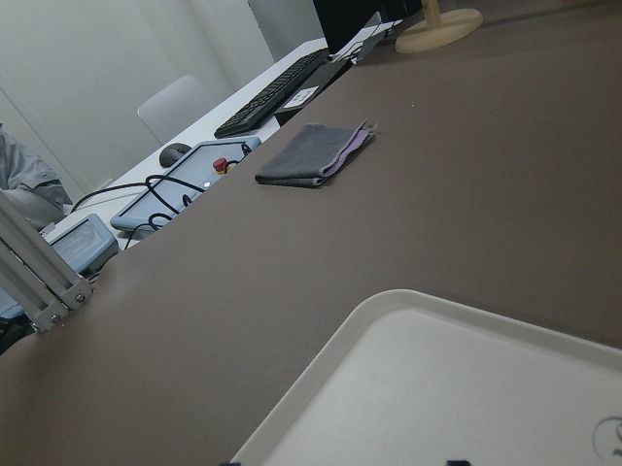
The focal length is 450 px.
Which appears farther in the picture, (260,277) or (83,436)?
(260,277)

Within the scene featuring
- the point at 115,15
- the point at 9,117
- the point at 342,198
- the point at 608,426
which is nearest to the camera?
the point at 608,426

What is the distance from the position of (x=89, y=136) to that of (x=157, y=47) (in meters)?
0.64

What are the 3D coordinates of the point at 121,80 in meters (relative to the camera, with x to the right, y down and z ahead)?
(-1.030, -0.847, 2.454)

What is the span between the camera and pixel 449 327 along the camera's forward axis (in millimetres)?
299

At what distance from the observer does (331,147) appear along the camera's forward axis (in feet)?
1.87

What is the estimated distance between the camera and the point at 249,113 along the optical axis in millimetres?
1140

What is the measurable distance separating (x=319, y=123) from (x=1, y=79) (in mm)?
2130

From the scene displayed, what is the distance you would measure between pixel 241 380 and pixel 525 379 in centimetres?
19.3

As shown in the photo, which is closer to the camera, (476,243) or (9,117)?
(476,243)

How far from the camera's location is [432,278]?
1.119 ft

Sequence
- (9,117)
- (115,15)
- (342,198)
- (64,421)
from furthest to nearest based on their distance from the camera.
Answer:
(115,15)
(9,117)
(342,198)
(64,421)

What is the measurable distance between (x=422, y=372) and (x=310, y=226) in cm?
21.9

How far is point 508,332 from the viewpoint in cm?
27.5

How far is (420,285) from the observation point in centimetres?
34.0

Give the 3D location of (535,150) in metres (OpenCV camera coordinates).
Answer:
(0.205, -0.078, 0.415)

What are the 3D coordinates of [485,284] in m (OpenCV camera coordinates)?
(0.122, 0.035, 0.316)

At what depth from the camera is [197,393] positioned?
34.4 centimetres

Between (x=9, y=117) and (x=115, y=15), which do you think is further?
(x=115, y=15)

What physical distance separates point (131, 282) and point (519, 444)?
1.415 feet

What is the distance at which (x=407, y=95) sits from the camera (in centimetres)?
62.9

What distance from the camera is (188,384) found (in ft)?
1.16

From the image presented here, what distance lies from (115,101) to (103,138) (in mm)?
210
